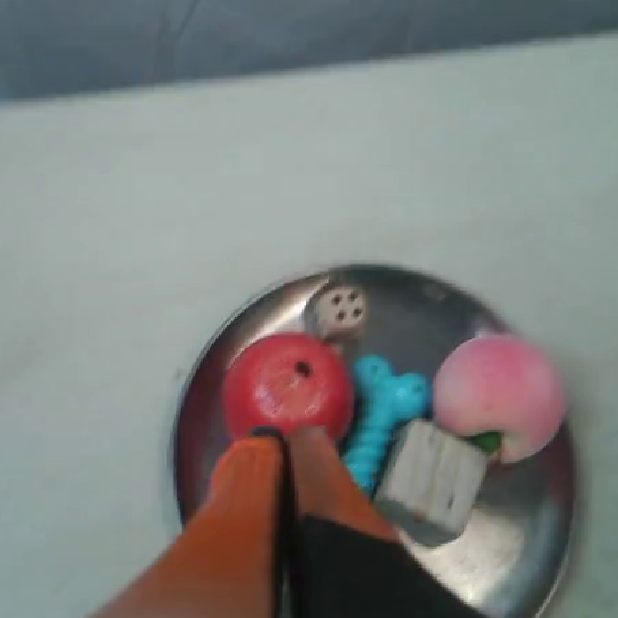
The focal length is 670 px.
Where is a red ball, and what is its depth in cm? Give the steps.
Pixel: (287, 385)
Opposite edges: (224, 383), (353, 386)
Apparent size = √((353 − 224)² + (386 − 383)²) = 129 px
Physical size ≈ 7.9 cm
Distance = focal length × physical size / apparent size = 670 × 7.9 / 129 = 41.0 cm
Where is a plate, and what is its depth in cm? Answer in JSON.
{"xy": [516, 532], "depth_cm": 43.1}
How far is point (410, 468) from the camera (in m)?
0.40
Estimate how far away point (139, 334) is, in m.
0.47
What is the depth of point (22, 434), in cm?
42.9
